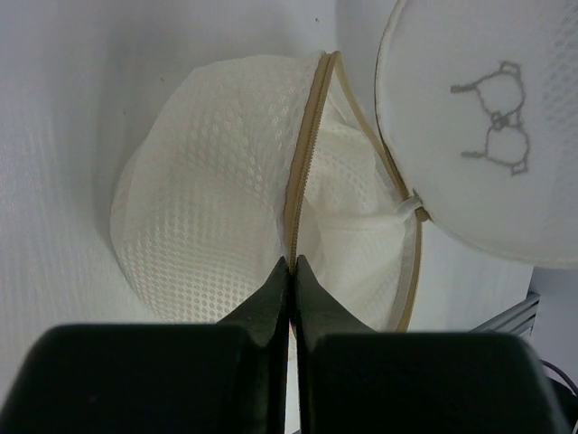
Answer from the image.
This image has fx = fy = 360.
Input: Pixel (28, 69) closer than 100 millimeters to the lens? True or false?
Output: false
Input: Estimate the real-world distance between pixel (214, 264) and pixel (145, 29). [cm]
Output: Close to 12.8 centimeters.
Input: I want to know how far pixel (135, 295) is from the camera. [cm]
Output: The camera is 20.6 centimeters from pixel (135, 295).
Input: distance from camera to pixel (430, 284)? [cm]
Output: Maybe 42.0 centimeters.
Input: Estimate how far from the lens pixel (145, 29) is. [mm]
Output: Close to 177 millimeters.
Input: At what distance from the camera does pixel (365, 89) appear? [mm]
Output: That's 279 millimeters.
